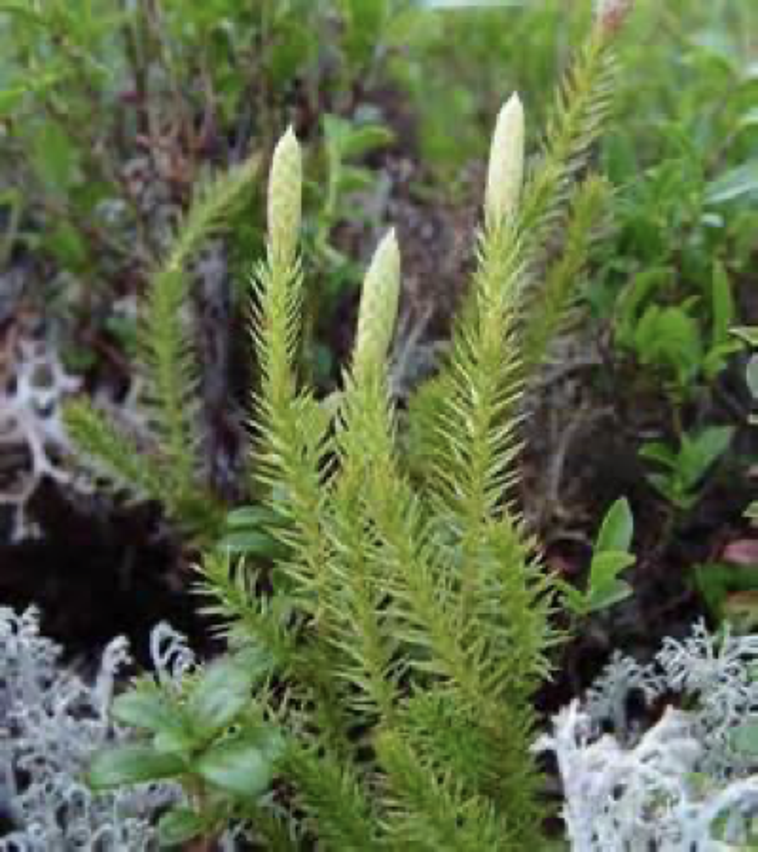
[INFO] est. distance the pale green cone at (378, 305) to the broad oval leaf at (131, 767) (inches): 3
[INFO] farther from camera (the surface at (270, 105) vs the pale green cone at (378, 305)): surface at (270, 105)
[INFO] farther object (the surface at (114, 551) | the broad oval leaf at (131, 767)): surface at (114, 551)
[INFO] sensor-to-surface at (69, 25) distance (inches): 20
